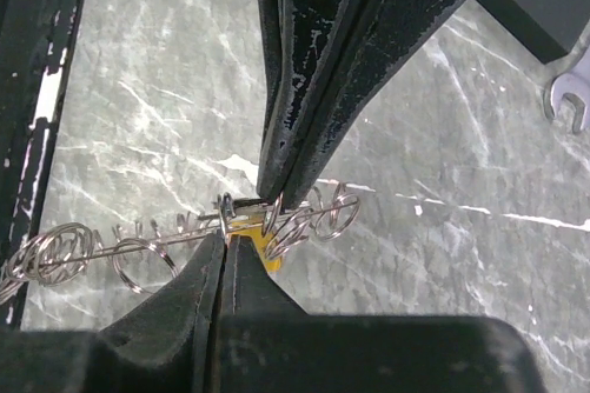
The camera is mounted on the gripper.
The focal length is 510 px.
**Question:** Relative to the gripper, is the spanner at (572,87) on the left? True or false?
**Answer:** false

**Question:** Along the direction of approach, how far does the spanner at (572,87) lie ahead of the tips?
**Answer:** 25.0 cm

